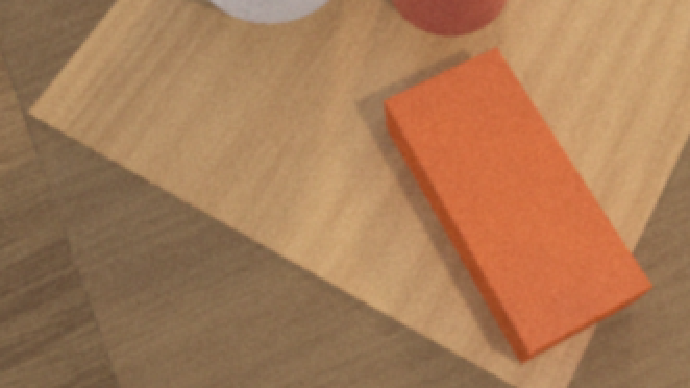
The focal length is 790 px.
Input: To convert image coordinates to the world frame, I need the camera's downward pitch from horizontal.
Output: About 70 degrees
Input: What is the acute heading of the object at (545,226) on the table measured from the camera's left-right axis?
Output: About 64 degrees
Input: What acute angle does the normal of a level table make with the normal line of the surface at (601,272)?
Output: About 0 degrees
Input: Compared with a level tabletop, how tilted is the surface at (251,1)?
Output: About 75 degrees
